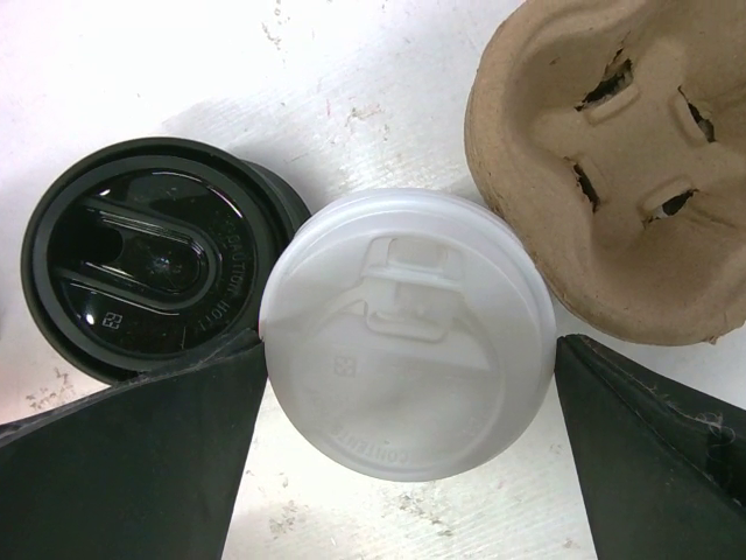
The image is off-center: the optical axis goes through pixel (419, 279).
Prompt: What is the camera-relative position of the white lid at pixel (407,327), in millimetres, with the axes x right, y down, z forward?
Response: (-3, 12, 130)

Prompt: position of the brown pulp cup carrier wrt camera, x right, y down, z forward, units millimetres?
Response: (94, -51, 172)

